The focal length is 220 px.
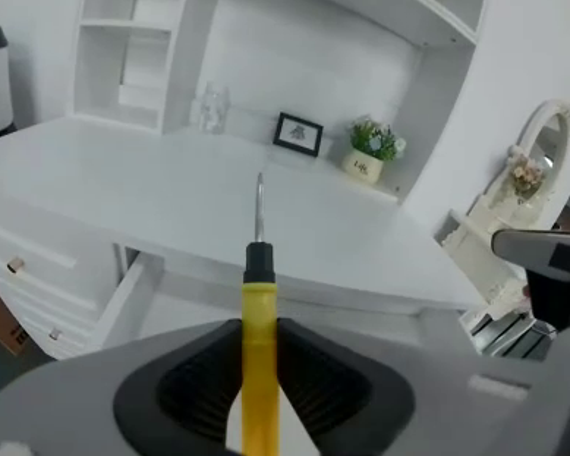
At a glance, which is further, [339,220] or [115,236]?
[339,220]

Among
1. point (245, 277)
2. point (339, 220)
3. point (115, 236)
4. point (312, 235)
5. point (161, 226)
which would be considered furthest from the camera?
point (339, 220)

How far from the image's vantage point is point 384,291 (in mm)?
266

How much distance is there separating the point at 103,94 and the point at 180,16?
0.370 m

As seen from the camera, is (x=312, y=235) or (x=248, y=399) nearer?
(x=248, y=399)

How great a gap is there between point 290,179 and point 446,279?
361 millimetres

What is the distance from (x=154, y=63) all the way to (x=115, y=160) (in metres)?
0.488

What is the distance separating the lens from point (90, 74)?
375 millimetres

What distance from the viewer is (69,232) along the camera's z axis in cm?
18.2

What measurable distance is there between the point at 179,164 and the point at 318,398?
0.392 meters

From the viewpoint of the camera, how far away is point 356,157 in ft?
2.055

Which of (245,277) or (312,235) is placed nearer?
(245,277)

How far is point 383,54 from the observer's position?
1.913 ft

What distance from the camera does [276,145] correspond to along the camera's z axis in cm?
67.4

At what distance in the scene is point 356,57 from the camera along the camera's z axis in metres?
0.588

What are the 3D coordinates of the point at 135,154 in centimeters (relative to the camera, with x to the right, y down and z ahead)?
(-27.1, -13.2, 33.5)

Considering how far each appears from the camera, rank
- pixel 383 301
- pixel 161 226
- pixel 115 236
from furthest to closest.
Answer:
pixel 383 301
pixel 161 226
pixel 115 236

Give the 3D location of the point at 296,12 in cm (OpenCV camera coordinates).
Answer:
(5.3, -64.6, 49.7)

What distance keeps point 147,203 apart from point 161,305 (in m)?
0.144

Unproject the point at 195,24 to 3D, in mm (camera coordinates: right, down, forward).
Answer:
(-209, -503, 389)

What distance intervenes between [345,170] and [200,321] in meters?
0.576

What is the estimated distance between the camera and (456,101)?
458mm

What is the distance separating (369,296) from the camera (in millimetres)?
259
